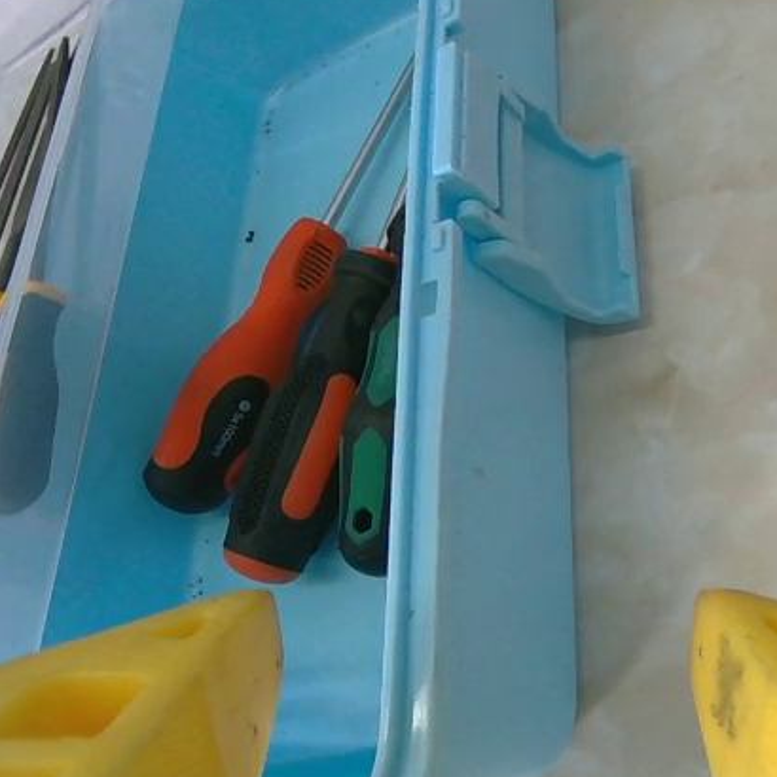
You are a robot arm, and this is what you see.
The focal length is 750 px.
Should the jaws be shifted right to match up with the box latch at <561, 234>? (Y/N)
Y
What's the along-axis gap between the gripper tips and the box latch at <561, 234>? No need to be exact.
Projected onto the approach axis, the distance from the fingertips to the box latch at <561, 234> comes to 5 in.
